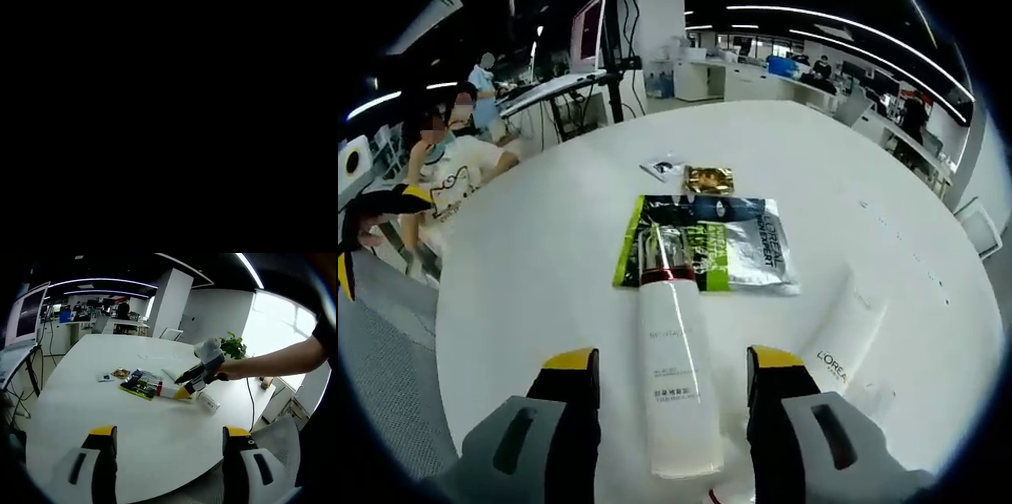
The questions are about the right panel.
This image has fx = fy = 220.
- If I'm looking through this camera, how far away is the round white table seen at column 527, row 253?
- Estimated at 21.2cm.
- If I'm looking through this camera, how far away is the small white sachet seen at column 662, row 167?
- Estimated at 29.6cm.
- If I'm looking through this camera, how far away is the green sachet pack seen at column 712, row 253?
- Estimated at 19.6cm.
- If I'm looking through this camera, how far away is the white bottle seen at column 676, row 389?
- Estimated at 9.6cm.
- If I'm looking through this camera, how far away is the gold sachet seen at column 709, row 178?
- Estimated at 27.1cm.
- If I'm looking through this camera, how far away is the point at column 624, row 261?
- Estimated at 19.8cm.
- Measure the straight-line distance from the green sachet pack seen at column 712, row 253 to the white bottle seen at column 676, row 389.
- Looks like 12.6cm.
